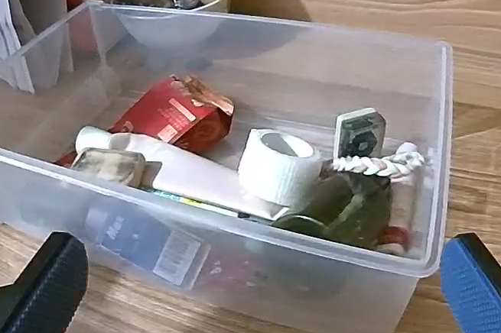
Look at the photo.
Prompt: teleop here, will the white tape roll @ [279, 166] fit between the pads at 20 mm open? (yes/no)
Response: No.

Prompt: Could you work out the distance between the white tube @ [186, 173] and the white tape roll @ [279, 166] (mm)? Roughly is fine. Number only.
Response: 57

